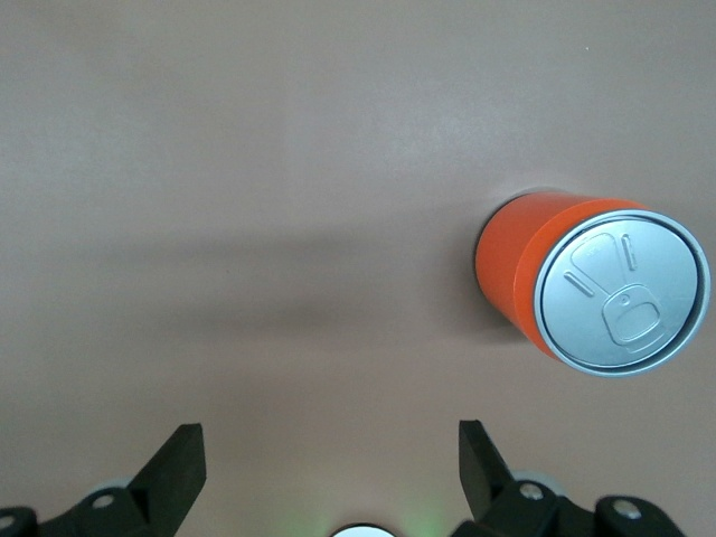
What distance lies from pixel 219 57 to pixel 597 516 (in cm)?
62.0

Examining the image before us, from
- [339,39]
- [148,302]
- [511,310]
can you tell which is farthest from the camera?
[148,302]

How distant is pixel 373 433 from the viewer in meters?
0.67

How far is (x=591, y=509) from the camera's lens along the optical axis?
0.63m

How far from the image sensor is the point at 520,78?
1.826 feet

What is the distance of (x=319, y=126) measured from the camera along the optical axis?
576mm

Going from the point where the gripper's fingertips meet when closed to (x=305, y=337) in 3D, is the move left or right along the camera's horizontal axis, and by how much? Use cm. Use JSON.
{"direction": "left", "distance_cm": 7.0}

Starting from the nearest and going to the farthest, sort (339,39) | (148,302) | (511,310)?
1. (511,310)
2. (339,39)
3. (148,302)

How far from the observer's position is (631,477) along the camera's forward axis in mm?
666

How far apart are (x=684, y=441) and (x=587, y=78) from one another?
55.3 cm

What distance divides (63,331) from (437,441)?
0.59 metres

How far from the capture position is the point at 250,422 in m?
0.67

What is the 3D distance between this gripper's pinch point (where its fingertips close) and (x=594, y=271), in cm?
34.3

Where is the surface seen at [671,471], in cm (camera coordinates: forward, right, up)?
(66.2, 48.0, -31.1)

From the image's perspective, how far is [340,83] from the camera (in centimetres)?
56.5

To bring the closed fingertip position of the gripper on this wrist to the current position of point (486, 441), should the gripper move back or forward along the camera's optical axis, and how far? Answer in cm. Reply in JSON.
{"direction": "back", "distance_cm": 3.3}

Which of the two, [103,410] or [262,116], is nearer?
[262,116]

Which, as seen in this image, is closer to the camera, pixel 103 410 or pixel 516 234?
pixel 516 234

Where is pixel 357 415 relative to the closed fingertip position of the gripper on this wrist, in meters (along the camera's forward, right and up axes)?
(0.496, 0.006, -0.162)

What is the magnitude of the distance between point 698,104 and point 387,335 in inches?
20.09

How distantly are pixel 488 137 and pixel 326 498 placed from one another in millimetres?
600

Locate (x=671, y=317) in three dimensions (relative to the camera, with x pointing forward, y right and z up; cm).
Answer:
(41.9, 30.4, -4.6)

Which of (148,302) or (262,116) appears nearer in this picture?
(262,116)

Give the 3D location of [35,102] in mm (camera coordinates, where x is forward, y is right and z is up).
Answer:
(579, -440, 227)

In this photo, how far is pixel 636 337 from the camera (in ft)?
1.38

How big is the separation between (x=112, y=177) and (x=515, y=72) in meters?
0.56

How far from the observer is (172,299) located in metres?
0.63
